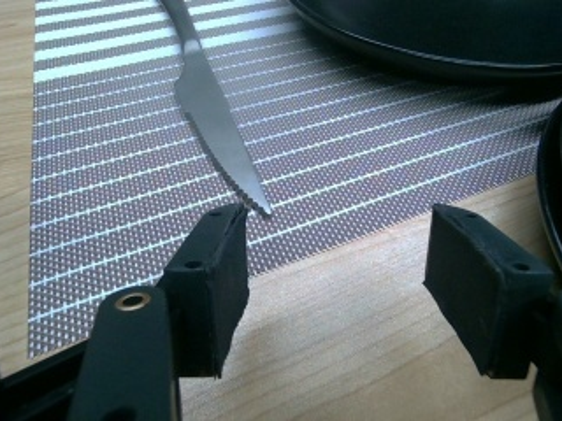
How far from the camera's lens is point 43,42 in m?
0.229

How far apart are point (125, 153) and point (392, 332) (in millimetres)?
129

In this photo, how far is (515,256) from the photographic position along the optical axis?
0.229 ft

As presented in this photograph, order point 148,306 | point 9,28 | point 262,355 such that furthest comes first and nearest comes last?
1. point 9,28
2. point 262,355
3. point 148,306

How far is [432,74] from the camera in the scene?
0.180 metres

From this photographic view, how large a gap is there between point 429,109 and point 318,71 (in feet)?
0.205

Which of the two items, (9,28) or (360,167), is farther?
(9,28)

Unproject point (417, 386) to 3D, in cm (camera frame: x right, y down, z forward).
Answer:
(3.9, 5.0, 10.5)

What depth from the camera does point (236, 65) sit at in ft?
0.687

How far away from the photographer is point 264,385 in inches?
4.22

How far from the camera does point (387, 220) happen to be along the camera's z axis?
0.464 ft

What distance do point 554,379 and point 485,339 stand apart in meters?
0.012

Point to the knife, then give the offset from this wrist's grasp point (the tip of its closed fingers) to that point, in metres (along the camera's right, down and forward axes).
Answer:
(215, 113), offset (-0.047, -0.054, 0.069)

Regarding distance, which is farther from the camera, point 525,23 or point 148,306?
point 525,23

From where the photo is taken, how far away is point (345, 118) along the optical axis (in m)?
0.180

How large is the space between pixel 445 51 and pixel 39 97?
211mm

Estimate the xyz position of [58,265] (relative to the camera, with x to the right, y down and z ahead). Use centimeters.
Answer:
(-7.6, 1.9, 13.4)

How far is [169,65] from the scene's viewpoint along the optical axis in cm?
21.0
